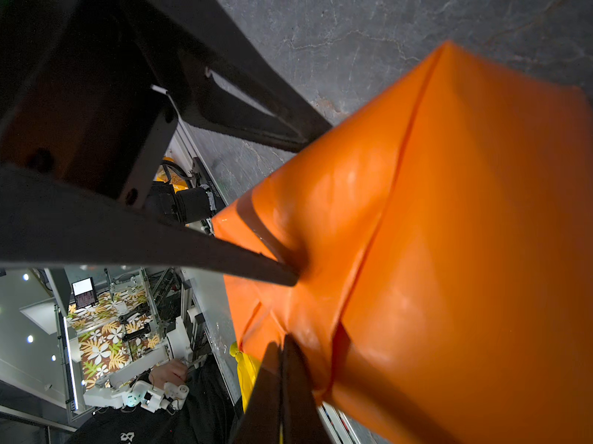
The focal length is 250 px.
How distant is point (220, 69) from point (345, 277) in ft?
0.227

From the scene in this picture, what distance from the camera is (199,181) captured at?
1.725ft

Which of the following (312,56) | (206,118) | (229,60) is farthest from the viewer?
(312,56)

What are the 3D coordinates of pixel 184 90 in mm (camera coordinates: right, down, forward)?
(-44, -48, 92)

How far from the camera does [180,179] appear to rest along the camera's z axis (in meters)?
0.535

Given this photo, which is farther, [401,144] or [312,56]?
[312,56]

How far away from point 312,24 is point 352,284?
23.1 centimetres

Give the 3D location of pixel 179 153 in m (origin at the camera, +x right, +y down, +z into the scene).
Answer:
(-0.302, -0.165, 0.616)

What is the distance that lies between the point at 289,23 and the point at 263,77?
210mm

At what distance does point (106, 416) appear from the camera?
83.4 centimetres

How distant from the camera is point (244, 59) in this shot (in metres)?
0.073

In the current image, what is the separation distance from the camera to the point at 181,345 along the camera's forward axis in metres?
0.980

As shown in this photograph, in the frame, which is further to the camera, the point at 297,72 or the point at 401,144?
the point at 297,72

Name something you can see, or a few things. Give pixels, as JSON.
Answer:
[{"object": "paper", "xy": [459, 230]}]

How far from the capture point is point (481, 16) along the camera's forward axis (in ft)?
0.434

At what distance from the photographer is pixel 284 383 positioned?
72 mm

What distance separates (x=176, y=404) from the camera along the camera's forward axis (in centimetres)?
74.4

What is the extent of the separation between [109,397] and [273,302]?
897 millimetres
